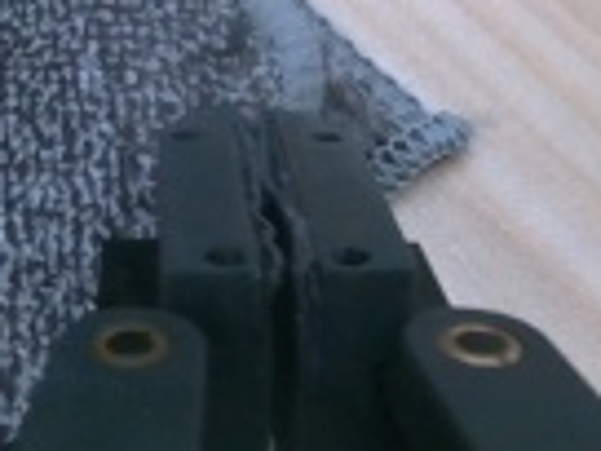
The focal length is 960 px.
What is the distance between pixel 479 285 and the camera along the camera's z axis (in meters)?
0.12

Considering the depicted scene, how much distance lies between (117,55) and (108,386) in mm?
50

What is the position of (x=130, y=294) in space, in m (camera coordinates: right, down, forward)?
(-0.014, 0.006, 0.080)

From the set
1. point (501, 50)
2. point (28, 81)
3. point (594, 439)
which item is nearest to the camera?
point (594, 439)

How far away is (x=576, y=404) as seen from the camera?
68 millimetres

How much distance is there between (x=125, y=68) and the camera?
104 mm

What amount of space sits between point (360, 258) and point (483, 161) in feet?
0.16

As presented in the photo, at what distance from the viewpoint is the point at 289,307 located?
81 millimetres

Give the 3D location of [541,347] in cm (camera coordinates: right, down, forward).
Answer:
(1.7, 0.9, 7.4)

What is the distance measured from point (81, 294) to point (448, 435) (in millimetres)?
42

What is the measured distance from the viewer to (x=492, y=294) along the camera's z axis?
4.58 inches

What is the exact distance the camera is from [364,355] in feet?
0.25

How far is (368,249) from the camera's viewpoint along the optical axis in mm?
79

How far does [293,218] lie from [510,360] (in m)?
0.02

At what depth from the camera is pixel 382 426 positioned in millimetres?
78

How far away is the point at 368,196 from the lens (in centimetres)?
8.5

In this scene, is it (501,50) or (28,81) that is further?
(501,50)

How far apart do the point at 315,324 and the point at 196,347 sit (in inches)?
0.45

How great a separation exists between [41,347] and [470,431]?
4.4cm

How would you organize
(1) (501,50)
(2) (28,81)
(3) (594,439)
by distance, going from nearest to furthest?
1. (3) (594,439)
2. (2) (28,81)
3. (1) (501,50)

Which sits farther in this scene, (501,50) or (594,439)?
(501,50)

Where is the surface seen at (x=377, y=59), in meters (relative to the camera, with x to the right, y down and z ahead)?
(0.009, -0.021, 0.121)
